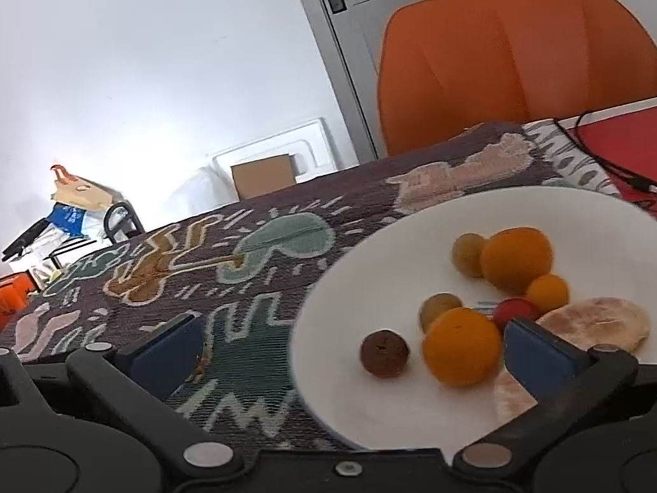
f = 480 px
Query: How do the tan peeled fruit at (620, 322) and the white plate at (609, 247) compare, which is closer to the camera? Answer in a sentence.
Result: Comparing the tan peeled fruit at (620, 322) with the white plate at (609, 247), the nearer to the camera is the tan peeled fruit.
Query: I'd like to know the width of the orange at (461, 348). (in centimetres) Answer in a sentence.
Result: The breadth of the orange at (461, 348) is about 3.7 cm.
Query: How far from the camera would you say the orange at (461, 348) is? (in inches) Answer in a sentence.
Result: The camera sees the orange at (461, 348) at a depth of 8.1 in.
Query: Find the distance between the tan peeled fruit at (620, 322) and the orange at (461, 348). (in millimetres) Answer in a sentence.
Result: The actual distance between the tan peeled fruit at (620, 322) and the orange at (461, 348) is close to 77 mm.
